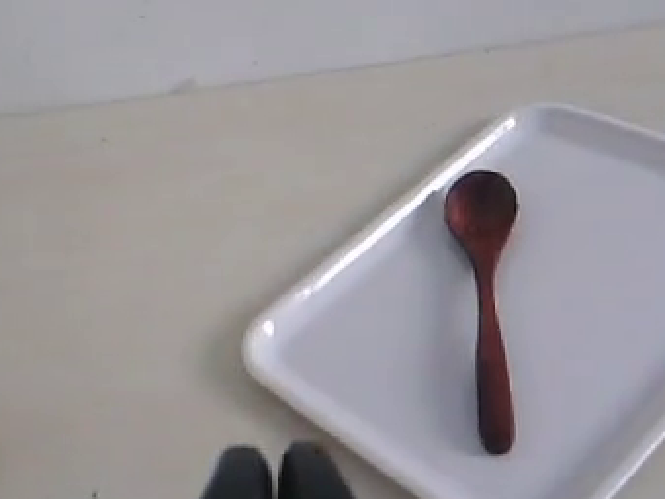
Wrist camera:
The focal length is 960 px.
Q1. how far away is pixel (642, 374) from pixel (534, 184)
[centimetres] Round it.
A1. Best guess: 14 centimetres.

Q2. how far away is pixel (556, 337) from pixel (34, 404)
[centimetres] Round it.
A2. Best guess: 27 centimetres.

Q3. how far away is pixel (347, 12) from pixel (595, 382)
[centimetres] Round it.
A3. Best guess: 32 centimetres.

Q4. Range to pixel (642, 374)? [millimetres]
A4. Its depth is about 443 millimetres.

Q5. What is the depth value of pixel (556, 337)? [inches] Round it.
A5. Maybe 18 inches.

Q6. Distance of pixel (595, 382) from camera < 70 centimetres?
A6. yes

